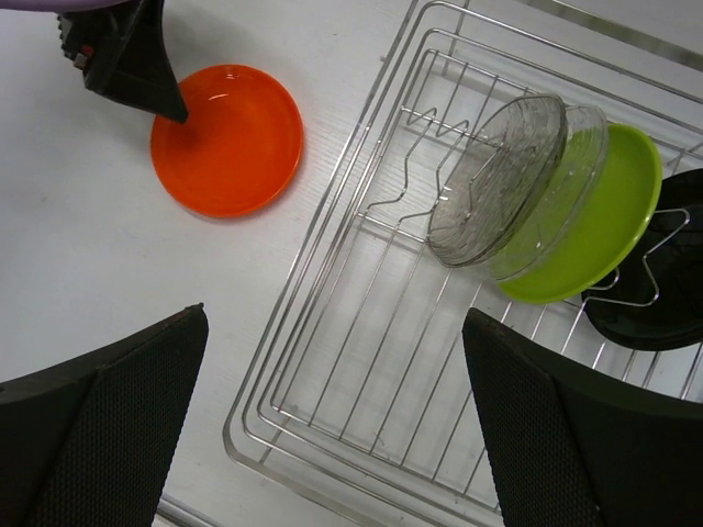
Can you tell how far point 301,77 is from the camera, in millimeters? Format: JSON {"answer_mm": 430}
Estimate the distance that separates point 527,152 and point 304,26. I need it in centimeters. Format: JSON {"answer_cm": 27.2}
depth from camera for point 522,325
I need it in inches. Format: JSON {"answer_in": 15.8}
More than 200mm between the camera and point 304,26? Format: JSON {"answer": true}
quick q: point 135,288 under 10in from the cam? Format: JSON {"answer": false}
